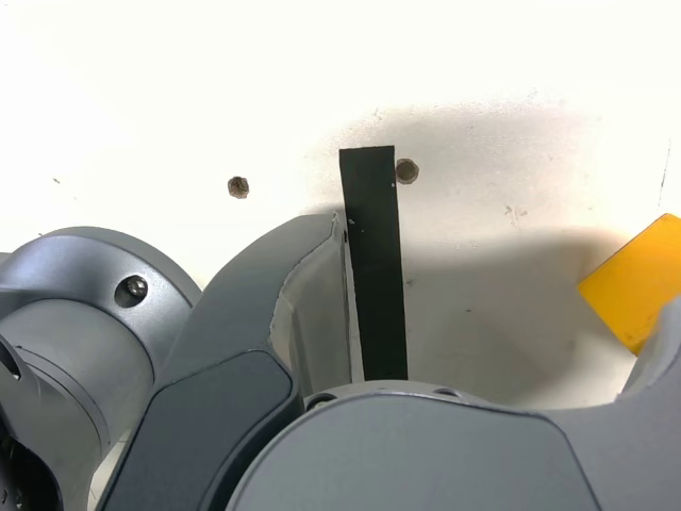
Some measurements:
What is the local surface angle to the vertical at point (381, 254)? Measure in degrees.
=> about 90 degrees
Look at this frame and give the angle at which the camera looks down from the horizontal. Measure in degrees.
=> about 65 degrees
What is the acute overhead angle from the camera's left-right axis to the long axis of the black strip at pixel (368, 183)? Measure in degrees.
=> about 83 degrees
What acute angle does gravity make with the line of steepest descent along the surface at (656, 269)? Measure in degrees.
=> about 10 degrees
